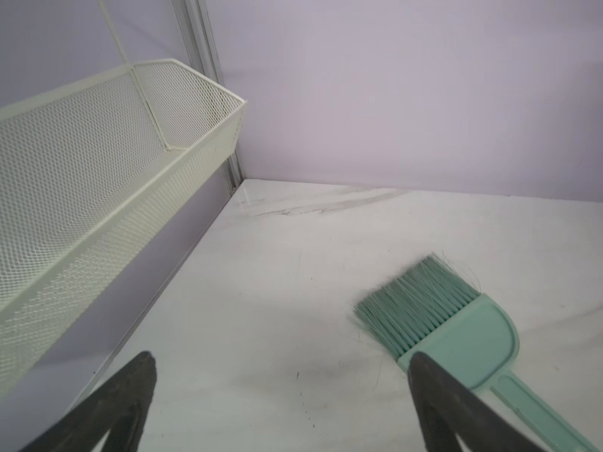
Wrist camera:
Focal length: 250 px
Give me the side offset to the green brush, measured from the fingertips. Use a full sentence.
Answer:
The off-center distance of the green brush from the gripper centerline is 146 millimetres right.
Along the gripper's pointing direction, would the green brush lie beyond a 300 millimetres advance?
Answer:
No.
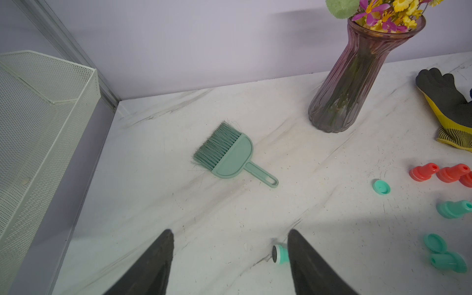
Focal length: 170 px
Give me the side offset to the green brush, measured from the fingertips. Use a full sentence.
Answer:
The off-center distance of the green brush from the gripper centerline is 20 millimetres left.
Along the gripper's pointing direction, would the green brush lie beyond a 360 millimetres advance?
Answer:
No.
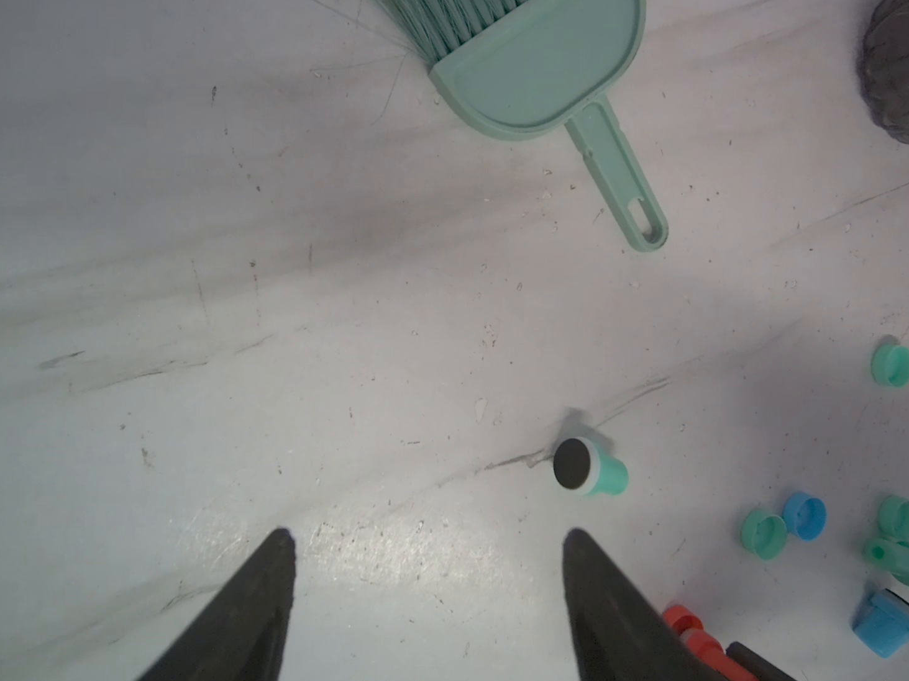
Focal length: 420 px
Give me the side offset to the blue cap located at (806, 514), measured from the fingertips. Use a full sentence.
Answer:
The off-center distance of the blue cap located at (806, 514) from the gripper centerline is 238 millimetres right.
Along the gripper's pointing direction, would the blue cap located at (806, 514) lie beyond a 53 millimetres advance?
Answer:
Yes.
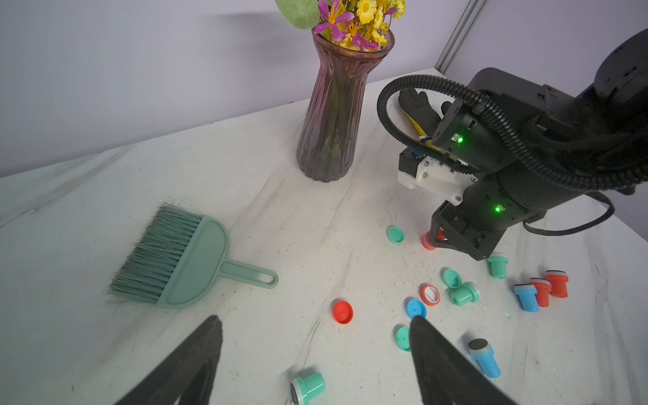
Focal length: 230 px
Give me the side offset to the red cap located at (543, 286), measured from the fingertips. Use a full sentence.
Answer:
The off-center distance of the red cap located at (543, 286) from the gripper centerline is 339 millimetres right.
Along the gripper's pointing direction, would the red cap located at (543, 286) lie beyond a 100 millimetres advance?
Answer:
Yes.
